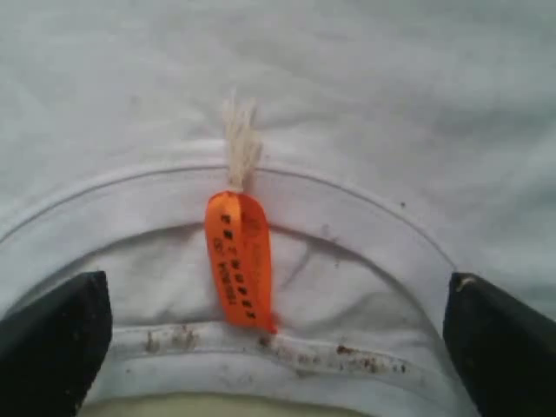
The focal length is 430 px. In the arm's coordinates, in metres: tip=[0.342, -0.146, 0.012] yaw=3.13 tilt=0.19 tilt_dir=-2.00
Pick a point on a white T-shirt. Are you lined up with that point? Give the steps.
White T-shirt: at (406, 119)
Where the gripper would land: (276, 273)
Offset right in the picture ≈ 0.043 m
Offset up in the picture ≈ 0.051 m
Picture right, in the arm's axes = (cos(yaw), sin(yaw)) = (cos(3.13), sin(3.13)) = (-1.000, 0.012)
Picture up, in the arm's axes = (-sin(yaw), cos(yaw)) = (-0.012, -1.000)
Move = offset right × picture right + offset up × picture up = 0.043 × (-1.000, 0.012) + 0.051 × (-0.012, -1.000) = (-0.044, -0.050) m
Goal = tip + move = (0.342, -0.146) + (-0.044, -0.050) = (0.298, -0.196) m
Distance to move = √((-0.044)² + (-0.050)²) = 0.067 m
Lined up (within 0.02 m)? 0.067 ≥ 0.02, so no
